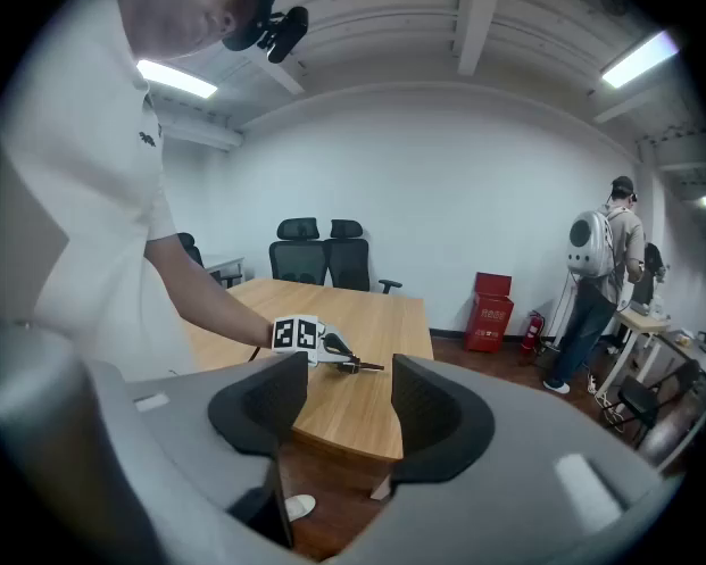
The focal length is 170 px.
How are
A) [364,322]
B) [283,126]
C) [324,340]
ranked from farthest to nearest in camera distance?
1. [283,126]
2. [364,322]
3. [324,340]

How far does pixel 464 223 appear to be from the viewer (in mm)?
1150

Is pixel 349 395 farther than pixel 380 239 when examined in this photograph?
No

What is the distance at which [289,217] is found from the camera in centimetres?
159.2

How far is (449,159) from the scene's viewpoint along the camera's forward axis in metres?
1.028

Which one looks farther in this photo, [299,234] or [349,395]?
[299,234]

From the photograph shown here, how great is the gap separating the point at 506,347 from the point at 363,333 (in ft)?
5.284

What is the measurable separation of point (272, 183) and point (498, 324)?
243.7 cm

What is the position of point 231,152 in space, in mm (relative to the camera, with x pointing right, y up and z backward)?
(-1517, 1593, -1563)

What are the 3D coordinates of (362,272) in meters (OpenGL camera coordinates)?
(0.074, 0.083, -1.400)

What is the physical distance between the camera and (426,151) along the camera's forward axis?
105.9 cm

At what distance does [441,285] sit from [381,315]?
93.2 cm

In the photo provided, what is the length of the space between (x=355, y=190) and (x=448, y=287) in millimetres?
1124

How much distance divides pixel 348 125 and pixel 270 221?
1.198 m

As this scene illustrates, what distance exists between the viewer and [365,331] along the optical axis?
579 mm

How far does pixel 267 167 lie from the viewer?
4.887 feet

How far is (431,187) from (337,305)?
3.717 ft

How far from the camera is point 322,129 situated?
47.87 inches

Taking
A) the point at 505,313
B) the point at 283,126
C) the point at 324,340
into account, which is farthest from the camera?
the point at 283,126

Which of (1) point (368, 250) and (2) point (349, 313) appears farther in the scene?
(1) point (368, 250)

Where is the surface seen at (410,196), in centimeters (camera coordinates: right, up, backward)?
(44.8, 66.9, -121.2)

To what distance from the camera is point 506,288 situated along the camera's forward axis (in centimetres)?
114.0

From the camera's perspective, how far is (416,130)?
101.9 cm
